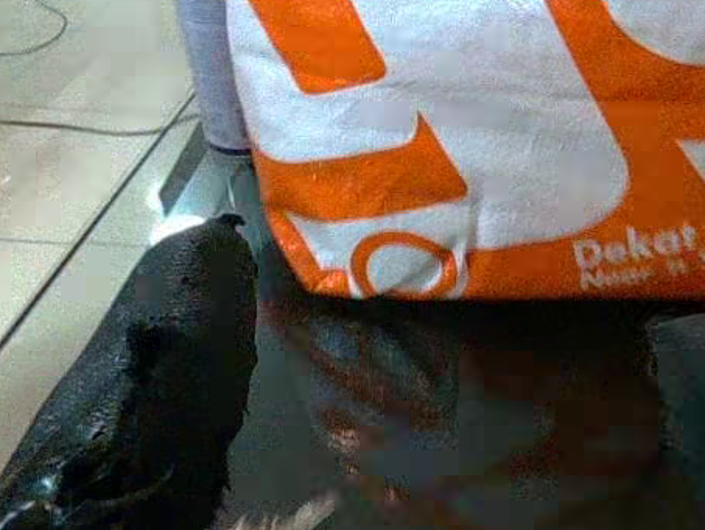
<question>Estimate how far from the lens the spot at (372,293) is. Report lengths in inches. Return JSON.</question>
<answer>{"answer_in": 14}</answer>
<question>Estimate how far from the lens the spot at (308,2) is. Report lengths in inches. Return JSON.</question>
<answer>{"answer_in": 10}</answer>
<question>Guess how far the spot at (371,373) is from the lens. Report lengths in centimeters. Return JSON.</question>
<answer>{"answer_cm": 33}</answer>
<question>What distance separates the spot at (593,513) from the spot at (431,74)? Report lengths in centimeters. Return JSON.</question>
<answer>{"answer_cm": 20}</answer>
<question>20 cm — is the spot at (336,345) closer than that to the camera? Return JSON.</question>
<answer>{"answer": false}</answer>
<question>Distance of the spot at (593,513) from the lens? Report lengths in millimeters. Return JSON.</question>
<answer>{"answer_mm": 262}</answer>
